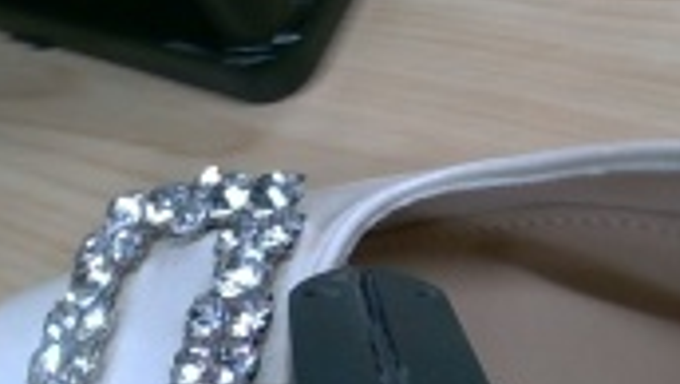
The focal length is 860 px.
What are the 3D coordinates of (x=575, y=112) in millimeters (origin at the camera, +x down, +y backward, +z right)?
(-14, -163, 43)

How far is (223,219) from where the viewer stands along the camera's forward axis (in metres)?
0.154

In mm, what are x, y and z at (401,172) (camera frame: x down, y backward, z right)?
(-3, -165, 11)

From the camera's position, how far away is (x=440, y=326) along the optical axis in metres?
0.094

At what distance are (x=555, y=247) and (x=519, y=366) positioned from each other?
0.072ft

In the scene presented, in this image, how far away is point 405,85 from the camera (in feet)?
0.571

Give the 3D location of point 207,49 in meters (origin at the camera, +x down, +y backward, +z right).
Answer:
(-0.028, -0.174, -0.026)

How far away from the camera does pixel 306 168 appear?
0.558 feet

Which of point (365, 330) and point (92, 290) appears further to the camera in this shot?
point (92, 290)

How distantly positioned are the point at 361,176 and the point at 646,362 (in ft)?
0.211

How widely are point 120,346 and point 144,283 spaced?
12 mm

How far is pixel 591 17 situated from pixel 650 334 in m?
0.070

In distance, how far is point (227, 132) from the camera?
17.8cm

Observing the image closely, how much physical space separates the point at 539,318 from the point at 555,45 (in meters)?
0.059

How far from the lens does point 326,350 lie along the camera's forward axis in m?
0.089

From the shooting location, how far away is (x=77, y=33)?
0.620 feet

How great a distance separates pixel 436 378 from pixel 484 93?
0.095 m

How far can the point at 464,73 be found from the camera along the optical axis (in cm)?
17.2

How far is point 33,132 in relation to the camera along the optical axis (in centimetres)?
19.0

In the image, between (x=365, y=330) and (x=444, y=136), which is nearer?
(x=365, y=330)
